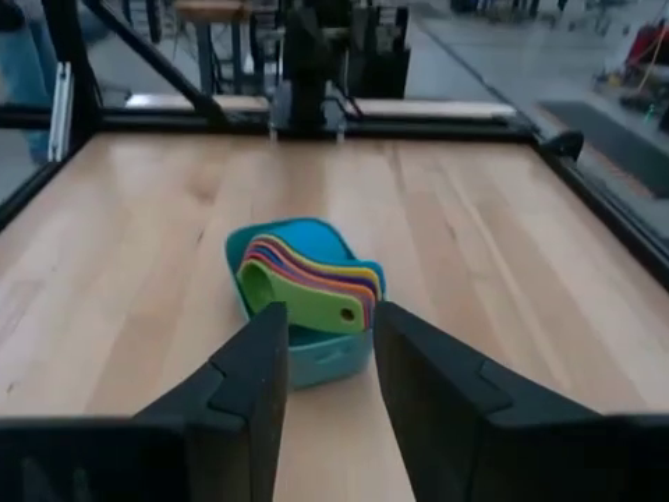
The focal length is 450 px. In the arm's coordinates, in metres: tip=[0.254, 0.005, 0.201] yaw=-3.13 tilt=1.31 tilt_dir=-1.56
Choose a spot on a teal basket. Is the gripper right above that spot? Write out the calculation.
Teal basket: pixel (329, 356)
Where the gripper would land: below the image
Gap right in the image: about 0.016 m
Gap up in the image: about 0.139 m
Image right, in the arm's axes = (cos(yaw), sin(yaw)) = (cos(-3.13), sin(-3.13)) = (-1.000, -0.012)
Image up, in the arm's axes = (-sin(yaw), cos(yaw)) = (0.012, -1.000)
Move = gap right * image right + gap up * image up = 0.016 * (-1.000, -0.012) + 0.139 * (0.012, -1.000) = (-0.014, -0.139) m
Target = tip + move = (0.254, 0.005) + (-0.014, -0.139) = (0.240, -0.134) m
Distance to move = sqrt((-0.014)^2 + (-0.139)^2) = 0.140 m
Lined up (within 0.02 m)? 0.140 >= 0.02, so no
